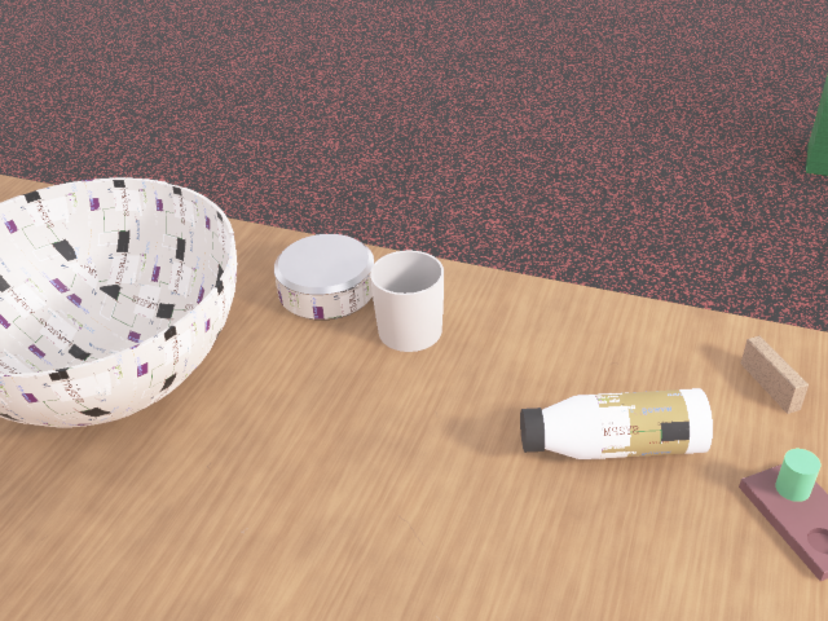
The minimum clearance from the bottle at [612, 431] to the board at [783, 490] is 2.8 centimeters.
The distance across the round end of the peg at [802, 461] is 2.2 centimeters.
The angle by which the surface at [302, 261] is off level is 0°.
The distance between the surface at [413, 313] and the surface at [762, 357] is 26.2 centimeters.
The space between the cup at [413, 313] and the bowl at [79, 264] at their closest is 10.3 centimeters.
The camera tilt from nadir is 51°.
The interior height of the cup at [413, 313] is 5.7 centimeters.
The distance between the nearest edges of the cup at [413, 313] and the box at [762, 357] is 23.3 centimeters.
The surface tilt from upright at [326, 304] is 0°.
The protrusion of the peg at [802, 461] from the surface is 2.7 centimeters.
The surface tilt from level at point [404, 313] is 88°.
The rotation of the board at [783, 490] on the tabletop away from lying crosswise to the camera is 69°.
